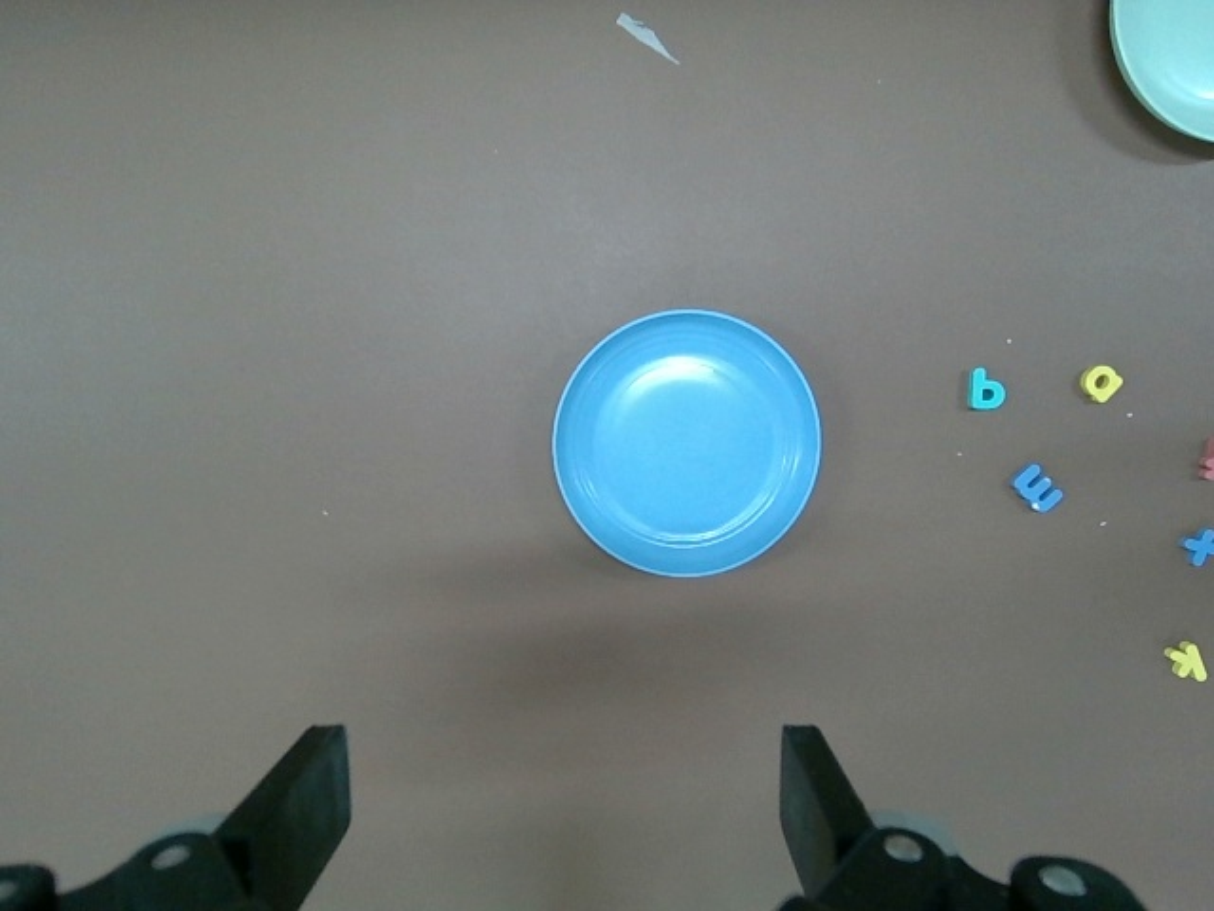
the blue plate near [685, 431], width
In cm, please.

19.7

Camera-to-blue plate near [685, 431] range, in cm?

55.6

